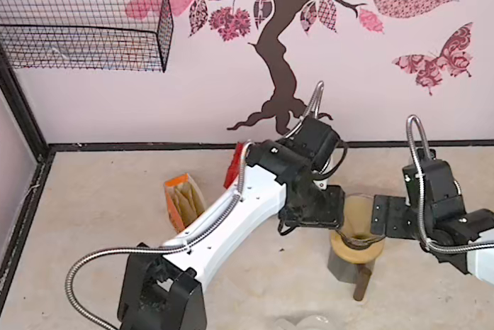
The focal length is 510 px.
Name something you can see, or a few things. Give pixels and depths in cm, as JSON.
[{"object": "black wire basket", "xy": [118, 7], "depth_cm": 95.4}]
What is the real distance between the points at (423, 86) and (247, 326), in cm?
67.0
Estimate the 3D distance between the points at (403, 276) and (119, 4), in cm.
74.8
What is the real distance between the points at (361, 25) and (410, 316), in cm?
58.5
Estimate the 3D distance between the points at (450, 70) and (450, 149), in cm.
18.8
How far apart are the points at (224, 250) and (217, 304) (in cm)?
39.1
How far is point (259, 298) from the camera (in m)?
0.977
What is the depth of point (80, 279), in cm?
54.7
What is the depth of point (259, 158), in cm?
67.9
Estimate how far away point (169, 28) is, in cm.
98.0
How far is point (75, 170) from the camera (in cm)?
119.6
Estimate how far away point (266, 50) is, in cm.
109.3
